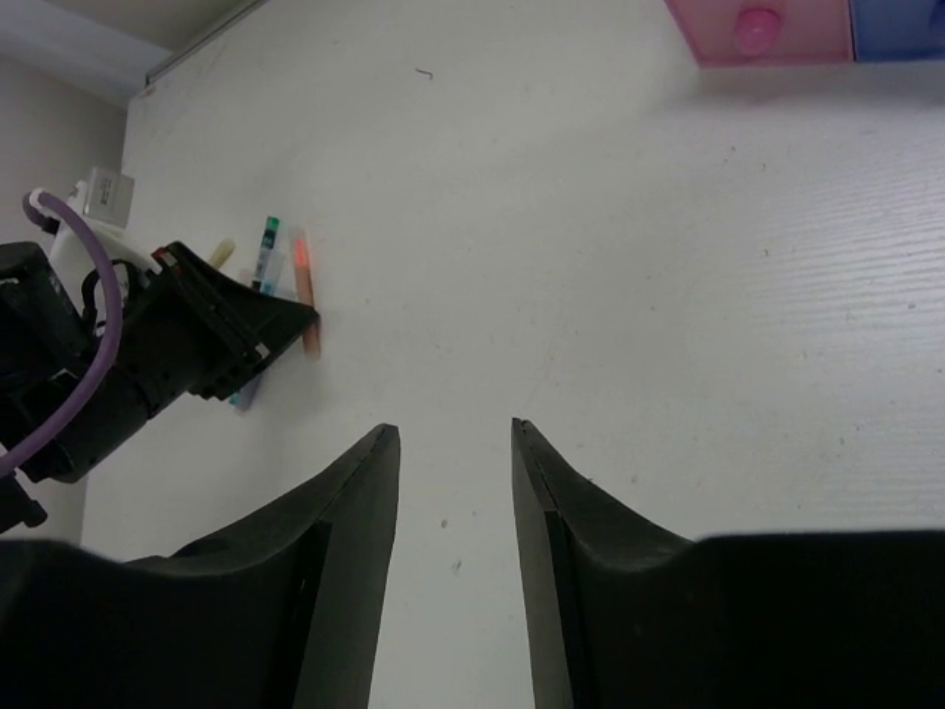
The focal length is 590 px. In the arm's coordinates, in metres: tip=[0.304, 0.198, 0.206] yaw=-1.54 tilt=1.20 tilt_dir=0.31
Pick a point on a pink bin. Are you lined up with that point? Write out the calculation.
Pink bin: at (730, 33)
Going straight down, the gripper lands at: (679, 464)
Error right in the picture ≈ 0.055 m
Error up in the picture ≈ 0.197 m
Picture right, in the arm's axes = (cos(yaw), sin(yaw)) = (cos(-1.54), sin(-1.54)) = (0.031, -1.000)
Picture up, in the arm's axes = (-sin(yaw), cos(yaw)) = (1.000, 0.031)
Move = error right × picture right + error up × picture up = 0.055 × (0.031, -1.000) + 0.197 × (1.000, 0.031) = (0.199, -0.049) m
New position = tip + move = (0.304, 0.198) + (0.199, -0.049) = (0.503, 0.149) m
Distance to move = √(0.199² + (-0.049)²) = 0.205 m
Lined up (within 0.02 m)? 0.205 ≥ 0.02, so no
